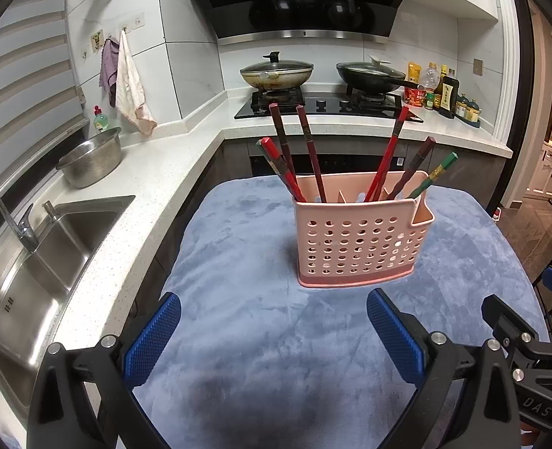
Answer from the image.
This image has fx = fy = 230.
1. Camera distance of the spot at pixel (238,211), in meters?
0.466 m
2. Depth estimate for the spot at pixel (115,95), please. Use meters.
0.569 m
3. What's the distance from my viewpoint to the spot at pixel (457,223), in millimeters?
366 mm
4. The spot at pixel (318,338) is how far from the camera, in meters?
0.257 m
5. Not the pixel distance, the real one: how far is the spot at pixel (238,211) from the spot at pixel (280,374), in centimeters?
32.4 cm
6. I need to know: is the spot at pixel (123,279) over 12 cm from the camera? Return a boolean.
true
